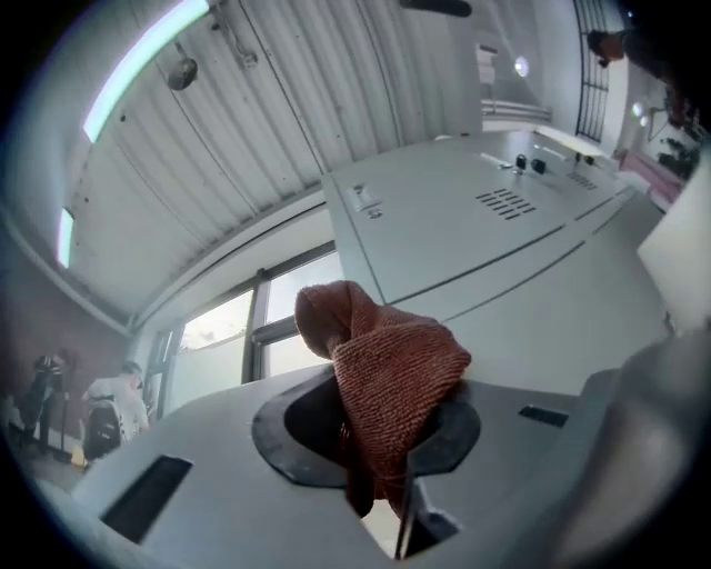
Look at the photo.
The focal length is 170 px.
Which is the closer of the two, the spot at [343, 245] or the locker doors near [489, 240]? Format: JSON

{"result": "locker doors near [489, 240]"}

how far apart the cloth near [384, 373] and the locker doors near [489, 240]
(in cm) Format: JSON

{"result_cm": 16.8}

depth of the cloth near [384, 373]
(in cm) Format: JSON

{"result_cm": 6.5}

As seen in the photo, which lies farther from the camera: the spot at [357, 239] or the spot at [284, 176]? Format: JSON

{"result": "spot at [284, 176]"}

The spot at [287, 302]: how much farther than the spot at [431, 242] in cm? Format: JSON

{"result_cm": 105.1}

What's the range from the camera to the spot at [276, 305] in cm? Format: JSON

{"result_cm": 123.9}

